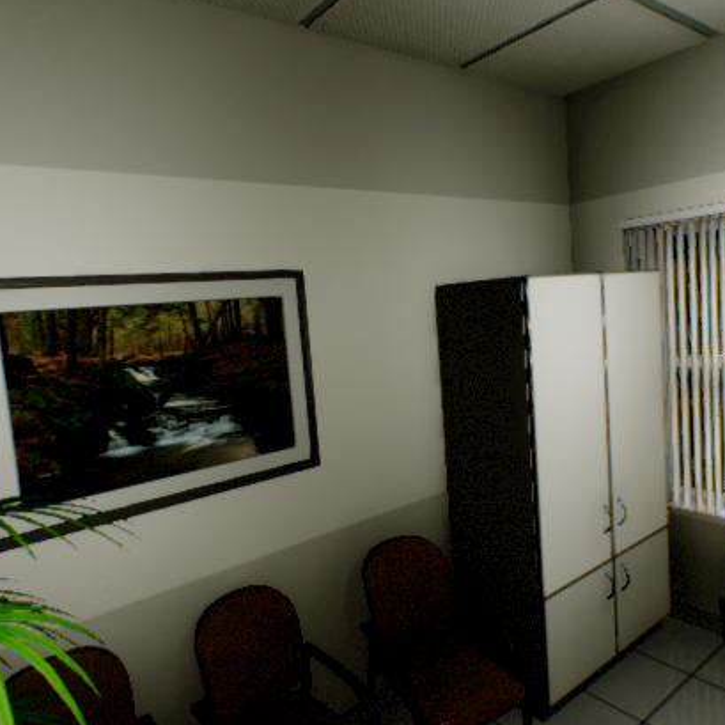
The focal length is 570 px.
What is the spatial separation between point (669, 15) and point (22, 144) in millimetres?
2875

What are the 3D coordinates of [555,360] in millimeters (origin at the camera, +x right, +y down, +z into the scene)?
(894, -10, 2642)

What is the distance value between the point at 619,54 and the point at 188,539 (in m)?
3.26

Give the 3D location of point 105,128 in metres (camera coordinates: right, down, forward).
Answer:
(-0.93, -0.85, 2.03)

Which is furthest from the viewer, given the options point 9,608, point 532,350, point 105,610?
point 532,350

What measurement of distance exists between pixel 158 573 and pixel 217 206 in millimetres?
1469

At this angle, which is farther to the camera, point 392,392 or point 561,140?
point 561,140

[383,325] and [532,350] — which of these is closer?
[532,350]

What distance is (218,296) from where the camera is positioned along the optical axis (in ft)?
7.54

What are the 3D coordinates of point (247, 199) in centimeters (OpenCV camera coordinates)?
(-49, -69, 237)

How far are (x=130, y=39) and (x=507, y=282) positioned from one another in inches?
70.6

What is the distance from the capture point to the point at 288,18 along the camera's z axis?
241 cm

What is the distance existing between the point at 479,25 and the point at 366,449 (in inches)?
81.0

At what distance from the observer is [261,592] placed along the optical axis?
2.38 metres

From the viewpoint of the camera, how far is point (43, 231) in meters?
1.92

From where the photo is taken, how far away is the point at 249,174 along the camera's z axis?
93.4 inches

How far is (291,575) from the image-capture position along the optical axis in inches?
101

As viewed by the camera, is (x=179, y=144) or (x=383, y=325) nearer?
(x=179, y=144)

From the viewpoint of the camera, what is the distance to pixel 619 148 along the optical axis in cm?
345

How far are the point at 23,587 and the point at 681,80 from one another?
12.8 ft

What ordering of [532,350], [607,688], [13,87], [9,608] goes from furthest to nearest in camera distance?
1. [607,688]
2. [532,350]
3. [13,87]
4. [9,608]

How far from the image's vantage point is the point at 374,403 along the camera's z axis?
282 centimetres

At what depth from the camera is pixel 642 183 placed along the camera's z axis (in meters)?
3.37
